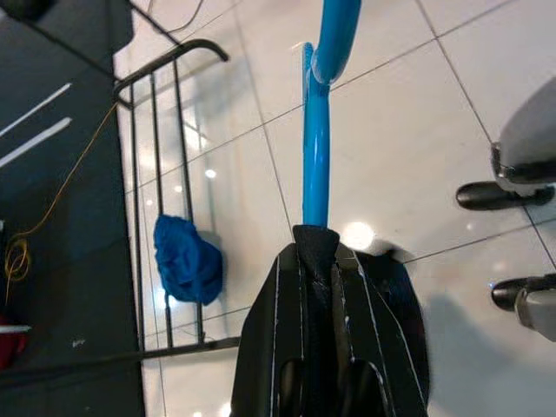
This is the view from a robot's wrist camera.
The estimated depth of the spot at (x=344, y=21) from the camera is 9cm.
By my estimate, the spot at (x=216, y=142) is 117cm from the camera.
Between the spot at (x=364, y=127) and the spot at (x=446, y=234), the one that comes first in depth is the spot at (x=446, y=234).
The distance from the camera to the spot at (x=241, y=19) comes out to 125cm.
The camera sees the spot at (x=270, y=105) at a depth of 111cm.
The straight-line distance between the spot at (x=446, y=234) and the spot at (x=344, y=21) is 83cm.
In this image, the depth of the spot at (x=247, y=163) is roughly 109cm.
